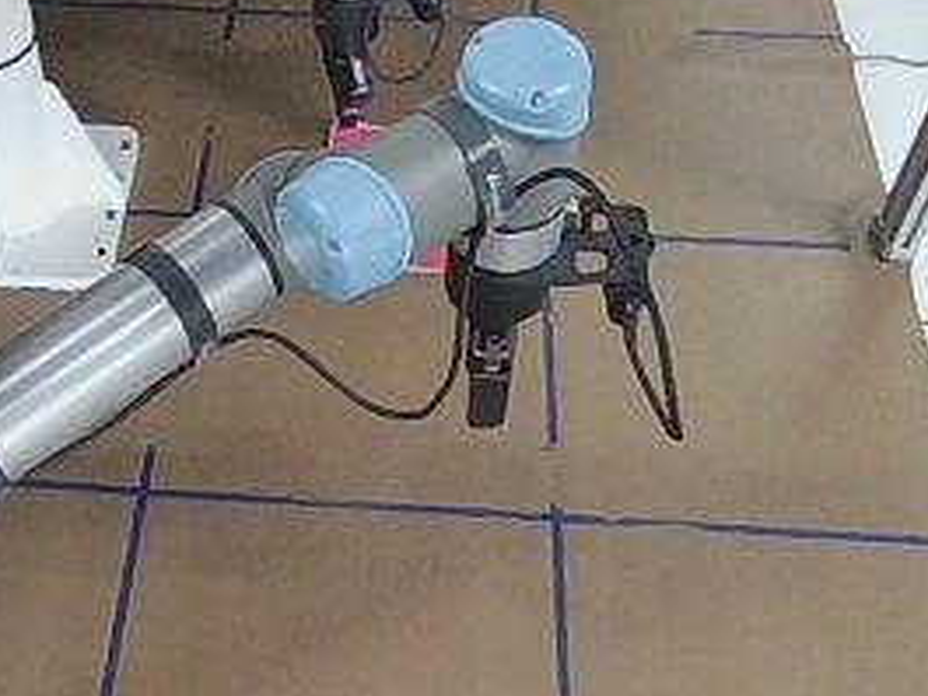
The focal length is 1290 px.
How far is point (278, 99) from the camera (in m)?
1.61
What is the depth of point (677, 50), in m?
1.67
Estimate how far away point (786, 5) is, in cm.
171.6
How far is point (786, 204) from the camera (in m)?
1.50
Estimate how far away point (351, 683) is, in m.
1.13
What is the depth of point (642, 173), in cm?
153.2
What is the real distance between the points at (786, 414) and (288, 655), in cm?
57.6
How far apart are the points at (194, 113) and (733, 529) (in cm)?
83.2
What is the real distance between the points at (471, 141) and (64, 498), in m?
0.65
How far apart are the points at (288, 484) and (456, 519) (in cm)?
16.6
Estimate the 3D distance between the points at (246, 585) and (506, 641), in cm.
24.1
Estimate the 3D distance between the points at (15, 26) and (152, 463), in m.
0.44
